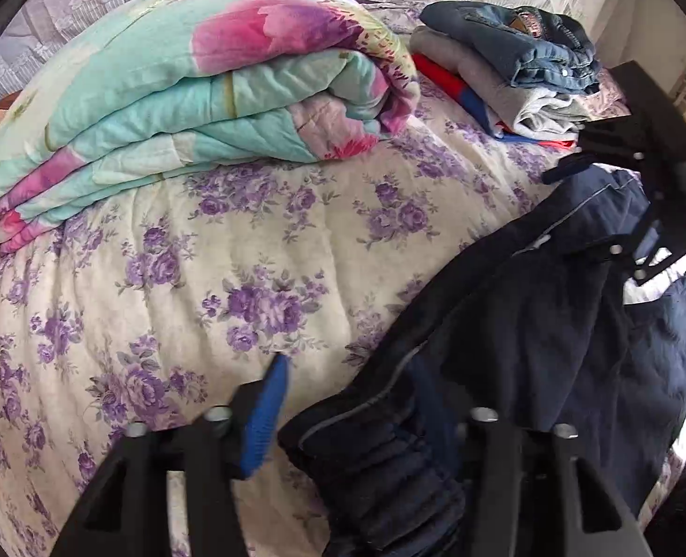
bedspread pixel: (211, 271)
